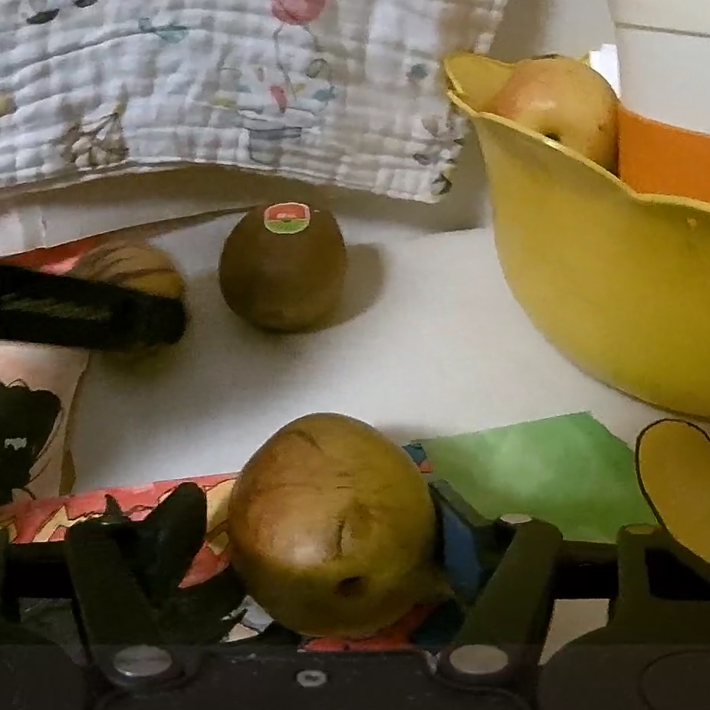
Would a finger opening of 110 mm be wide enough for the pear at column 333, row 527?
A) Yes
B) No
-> A
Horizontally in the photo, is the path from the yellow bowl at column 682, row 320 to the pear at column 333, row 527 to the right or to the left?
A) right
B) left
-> B
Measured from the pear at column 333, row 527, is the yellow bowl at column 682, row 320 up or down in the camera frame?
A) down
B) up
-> B
